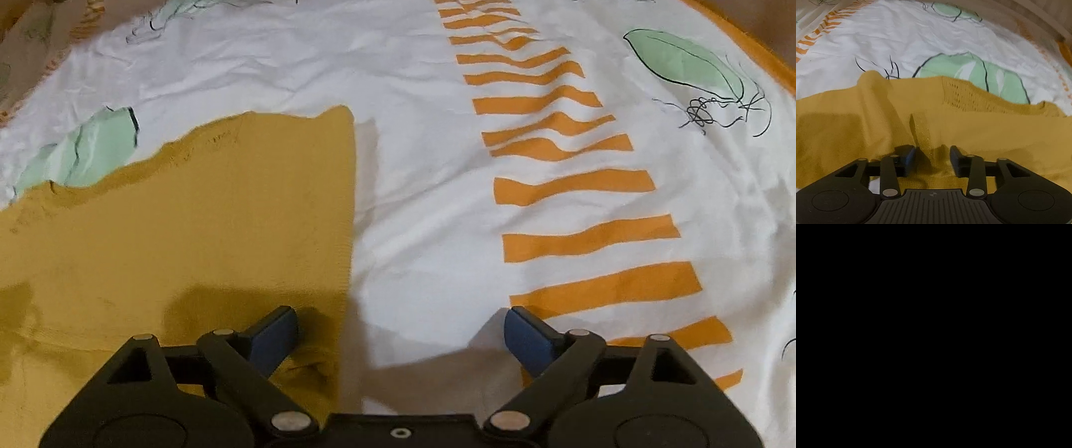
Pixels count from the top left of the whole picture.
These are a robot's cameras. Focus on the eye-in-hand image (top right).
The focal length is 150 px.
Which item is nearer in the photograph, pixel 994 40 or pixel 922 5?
pixel 994 40

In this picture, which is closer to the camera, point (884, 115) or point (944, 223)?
point (944, 223)

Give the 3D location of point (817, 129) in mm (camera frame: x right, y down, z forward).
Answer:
(-127, 18, 122)

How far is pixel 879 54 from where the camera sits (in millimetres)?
231

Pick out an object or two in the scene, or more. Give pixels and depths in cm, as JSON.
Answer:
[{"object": "bed sheet", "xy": [895, 39], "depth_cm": 26.9}, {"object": "small garment", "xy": [954, 125], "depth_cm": 17.0}]

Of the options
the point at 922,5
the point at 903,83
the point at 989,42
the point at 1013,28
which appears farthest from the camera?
the point at 1013,28

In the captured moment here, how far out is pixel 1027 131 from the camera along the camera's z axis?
0.188 meters

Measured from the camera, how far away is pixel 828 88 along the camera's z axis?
6.33 inches

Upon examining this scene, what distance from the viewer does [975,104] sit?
0.205m

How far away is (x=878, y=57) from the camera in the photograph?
0.733 feet

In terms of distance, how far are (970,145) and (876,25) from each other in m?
0.337

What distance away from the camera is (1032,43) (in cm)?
50.6

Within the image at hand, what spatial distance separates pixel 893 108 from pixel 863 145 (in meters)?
0.057

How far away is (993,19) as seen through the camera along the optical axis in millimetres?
562

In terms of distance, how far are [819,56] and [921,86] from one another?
0.664ft

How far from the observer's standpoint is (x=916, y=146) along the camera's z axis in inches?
5.68

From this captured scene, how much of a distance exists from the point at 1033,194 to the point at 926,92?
6.77 inches

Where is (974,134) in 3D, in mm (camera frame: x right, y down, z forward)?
(48, 27, 169)
